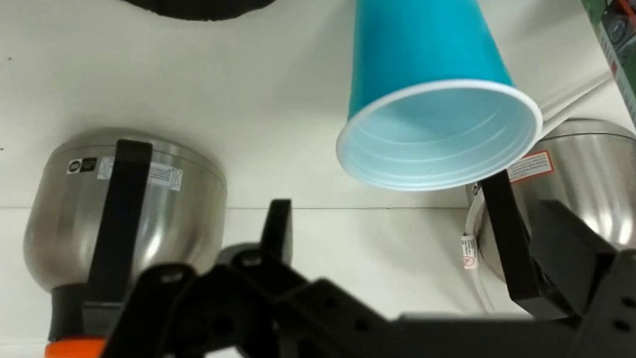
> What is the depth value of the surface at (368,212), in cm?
55.7
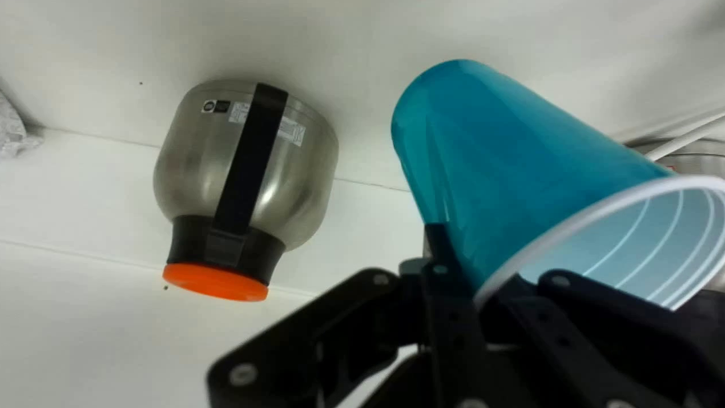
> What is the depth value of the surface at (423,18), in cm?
29.8
